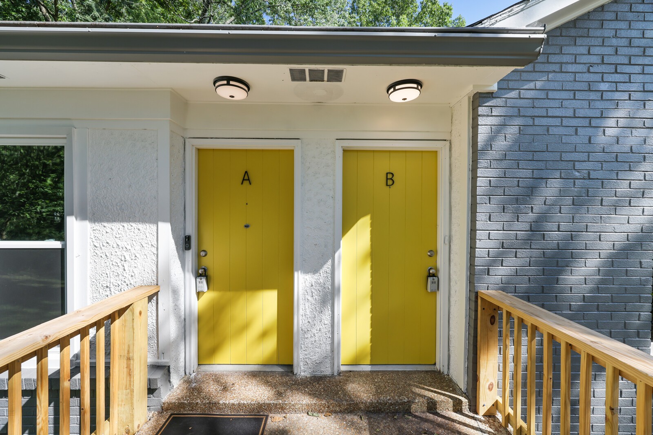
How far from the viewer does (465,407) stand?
2.21 meters

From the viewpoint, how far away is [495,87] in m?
2.12

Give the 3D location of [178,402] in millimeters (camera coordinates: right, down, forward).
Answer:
(-1054, 1321, 2203)

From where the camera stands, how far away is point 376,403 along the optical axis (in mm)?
2229

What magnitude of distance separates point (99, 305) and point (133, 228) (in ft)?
2.18

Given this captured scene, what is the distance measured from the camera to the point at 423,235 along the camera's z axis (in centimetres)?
263

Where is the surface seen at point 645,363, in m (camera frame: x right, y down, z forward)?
(1.17, 0.54, 1.14)

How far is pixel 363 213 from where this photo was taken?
8.59 feet

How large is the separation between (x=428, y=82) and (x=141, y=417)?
297cm

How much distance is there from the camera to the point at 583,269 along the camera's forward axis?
2182 millimetres

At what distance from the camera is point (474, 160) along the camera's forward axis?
221 cm

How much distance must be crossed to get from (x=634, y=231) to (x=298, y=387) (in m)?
2.69

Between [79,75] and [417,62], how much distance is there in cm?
214

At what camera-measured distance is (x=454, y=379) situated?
244 cm

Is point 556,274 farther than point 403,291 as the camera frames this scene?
No

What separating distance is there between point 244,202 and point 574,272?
2545mm

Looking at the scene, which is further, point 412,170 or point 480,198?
point 412,170

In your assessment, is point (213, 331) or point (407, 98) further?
point (213, 331)

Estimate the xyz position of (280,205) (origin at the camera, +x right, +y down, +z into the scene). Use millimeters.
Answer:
(-391, -104, 2623)

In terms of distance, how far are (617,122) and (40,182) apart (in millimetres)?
4245

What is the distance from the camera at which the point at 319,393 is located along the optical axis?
2.31 metres
